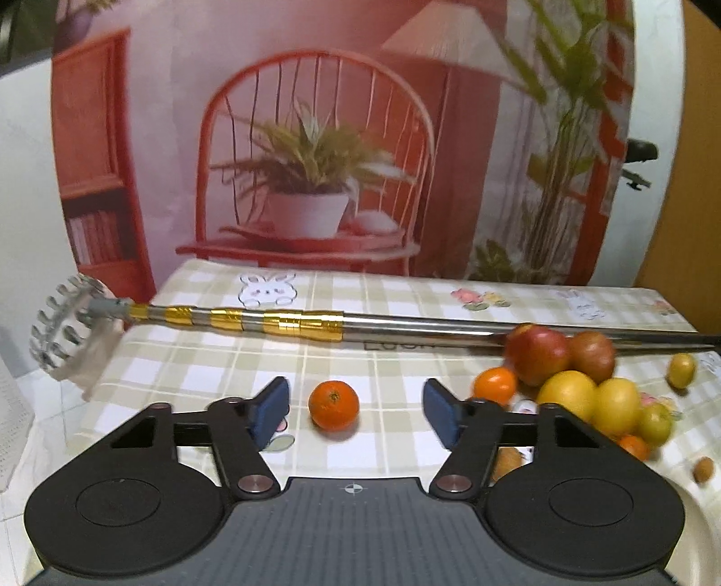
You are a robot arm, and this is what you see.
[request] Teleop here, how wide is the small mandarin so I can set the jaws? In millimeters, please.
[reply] 37
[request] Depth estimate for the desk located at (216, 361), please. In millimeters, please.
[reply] 295
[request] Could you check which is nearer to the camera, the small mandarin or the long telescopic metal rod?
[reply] small mandarin
